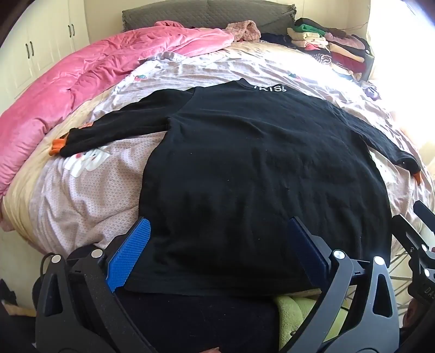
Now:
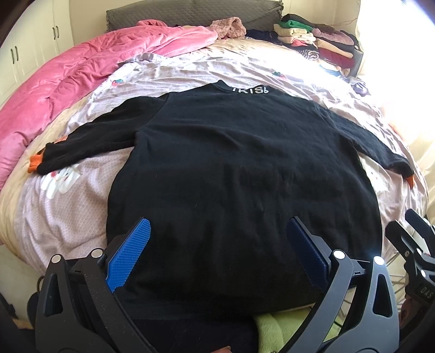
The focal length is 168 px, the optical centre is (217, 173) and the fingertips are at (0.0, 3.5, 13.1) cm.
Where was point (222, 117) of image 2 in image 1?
[247, 110]
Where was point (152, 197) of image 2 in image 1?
[187, 172]
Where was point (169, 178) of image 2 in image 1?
[203, 157]
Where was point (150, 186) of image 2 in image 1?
[185, 163]
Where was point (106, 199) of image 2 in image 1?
[141, 173]
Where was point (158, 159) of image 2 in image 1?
[192, 141]
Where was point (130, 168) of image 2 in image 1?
[165, 147]
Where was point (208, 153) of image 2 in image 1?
[237, 138]
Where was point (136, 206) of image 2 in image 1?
[171, 180]
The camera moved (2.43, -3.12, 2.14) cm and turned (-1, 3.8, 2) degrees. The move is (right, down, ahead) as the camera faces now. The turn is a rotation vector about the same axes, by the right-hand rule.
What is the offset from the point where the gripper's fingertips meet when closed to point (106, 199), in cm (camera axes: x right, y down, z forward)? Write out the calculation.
In image 1: (141, 173)
Lens distortion: too large to triangulate
Estimated depth ≈ 17.2 cm
Right of the camera ≈ -13.6 cm
Down from the camera ≈ 3.2 cm
From the fingertips = (right, down, depth) - fingertips = (-13.6, 3.2, 17.2) - (0.0, 3.5, 13.1) = (-13.6, -0.3, 4.1) cm
If I closed now, would that point be between the fingertips? no
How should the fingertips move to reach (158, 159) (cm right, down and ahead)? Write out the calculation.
In image 1: (192, 141)
Lens distortion: too large to triangulate
Estimated depth ≈ 21.5 cm
Right of the camera ≈ -7.8 cm
Down from the camera ≈ -1.9 cm
From the fingertips = (right, down, depth) - fingertips = (-7.8, -1.9, 21.5) - (0.0, 3.5, 13.1) = (-7.8, -5.4, 8.4) cm
If I closed now, would that point be between the fingertips? no
